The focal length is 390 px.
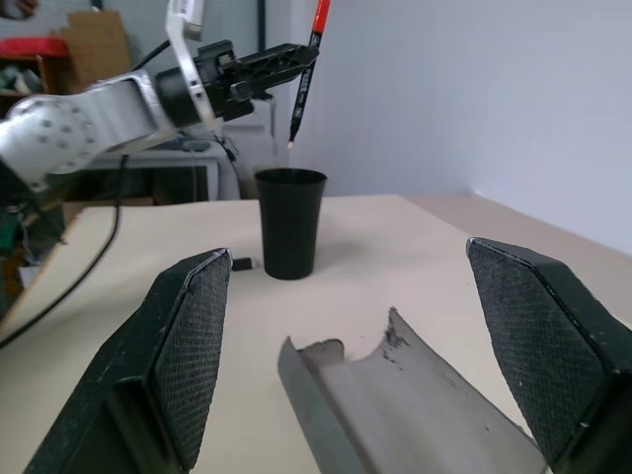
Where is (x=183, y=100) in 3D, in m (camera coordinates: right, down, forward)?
(-0.104, -0.109, 0.311)

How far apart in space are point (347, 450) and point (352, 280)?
9.79 inches

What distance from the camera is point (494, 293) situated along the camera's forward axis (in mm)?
89

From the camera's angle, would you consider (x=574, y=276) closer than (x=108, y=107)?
Yes

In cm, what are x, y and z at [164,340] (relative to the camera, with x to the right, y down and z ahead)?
(-2.3, 1.6, 6.1)

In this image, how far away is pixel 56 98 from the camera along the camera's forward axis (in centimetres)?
28.2

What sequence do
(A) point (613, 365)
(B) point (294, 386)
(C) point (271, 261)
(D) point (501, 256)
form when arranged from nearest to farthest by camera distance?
(A) point (613, 365), (D) point (501, 256), (B) point (294, 386), (C) point (271, 261)

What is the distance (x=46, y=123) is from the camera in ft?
0.902

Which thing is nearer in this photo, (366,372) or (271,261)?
(366,372)

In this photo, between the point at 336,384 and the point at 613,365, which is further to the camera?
the point at 336,384

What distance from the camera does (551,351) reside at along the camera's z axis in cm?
6.8

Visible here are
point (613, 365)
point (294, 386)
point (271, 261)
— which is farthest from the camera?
point (271, 261)

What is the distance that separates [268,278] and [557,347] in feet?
1.263

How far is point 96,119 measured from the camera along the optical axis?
296mm

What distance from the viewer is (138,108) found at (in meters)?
0.308

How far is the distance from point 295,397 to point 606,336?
8.94 inches

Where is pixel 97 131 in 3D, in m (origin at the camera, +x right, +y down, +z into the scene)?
(-0.165, -0.080, 0.297)

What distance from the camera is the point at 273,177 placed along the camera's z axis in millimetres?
458

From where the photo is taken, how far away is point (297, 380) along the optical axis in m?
0.257

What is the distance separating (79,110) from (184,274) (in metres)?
0.281

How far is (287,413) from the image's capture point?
10.32 inches

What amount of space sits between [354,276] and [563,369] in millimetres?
389
